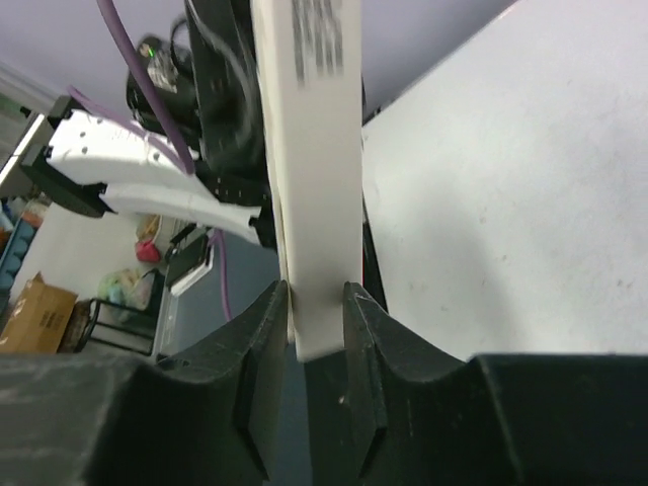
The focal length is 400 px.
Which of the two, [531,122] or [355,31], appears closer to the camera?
[355,31]

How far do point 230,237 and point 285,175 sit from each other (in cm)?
72.6

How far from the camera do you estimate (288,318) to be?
0.513ft

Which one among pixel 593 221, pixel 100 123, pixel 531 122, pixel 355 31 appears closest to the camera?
pixel 355 31

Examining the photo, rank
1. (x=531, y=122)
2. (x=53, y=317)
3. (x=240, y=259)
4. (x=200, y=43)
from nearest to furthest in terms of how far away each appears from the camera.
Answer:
1. (x=200, y=43)
2. (x=531, y=122)
3. (x=240, y=259)
4. (x=53, y=317)

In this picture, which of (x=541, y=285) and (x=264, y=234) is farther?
(x=264, y=234)

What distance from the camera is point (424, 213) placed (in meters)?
0.488

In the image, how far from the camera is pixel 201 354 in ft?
0.262

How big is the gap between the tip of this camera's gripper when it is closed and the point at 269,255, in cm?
55.1

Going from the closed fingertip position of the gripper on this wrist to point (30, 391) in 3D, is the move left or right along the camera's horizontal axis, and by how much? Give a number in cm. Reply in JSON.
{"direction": "left", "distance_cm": 2.1}

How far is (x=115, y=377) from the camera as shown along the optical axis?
33 mm

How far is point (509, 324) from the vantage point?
36.0cm

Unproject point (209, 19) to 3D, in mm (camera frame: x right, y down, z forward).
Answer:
(-51, -100, 178)

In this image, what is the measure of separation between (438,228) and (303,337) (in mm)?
341

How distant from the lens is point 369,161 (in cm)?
61.4

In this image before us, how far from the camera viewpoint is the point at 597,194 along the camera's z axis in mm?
354

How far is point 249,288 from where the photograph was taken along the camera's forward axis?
69.4cm

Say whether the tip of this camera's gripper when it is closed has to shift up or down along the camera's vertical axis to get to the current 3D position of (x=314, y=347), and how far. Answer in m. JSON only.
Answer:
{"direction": "down", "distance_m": 0.024}

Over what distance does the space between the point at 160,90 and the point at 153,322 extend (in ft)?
7.154

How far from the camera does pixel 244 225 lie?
456mm

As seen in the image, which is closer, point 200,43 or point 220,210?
point 200,43

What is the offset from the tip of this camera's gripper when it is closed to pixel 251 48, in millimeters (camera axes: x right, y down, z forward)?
(-29, -107, 31)

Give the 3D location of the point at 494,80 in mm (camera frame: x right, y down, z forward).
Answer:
(219, -204, 501)

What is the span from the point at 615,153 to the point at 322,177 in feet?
1.169

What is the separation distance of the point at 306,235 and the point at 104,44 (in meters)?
0.603

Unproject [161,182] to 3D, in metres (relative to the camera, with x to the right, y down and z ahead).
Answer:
(-0.166, -0.061, 0.410)

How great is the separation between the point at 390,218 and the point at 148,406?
1.649 feet
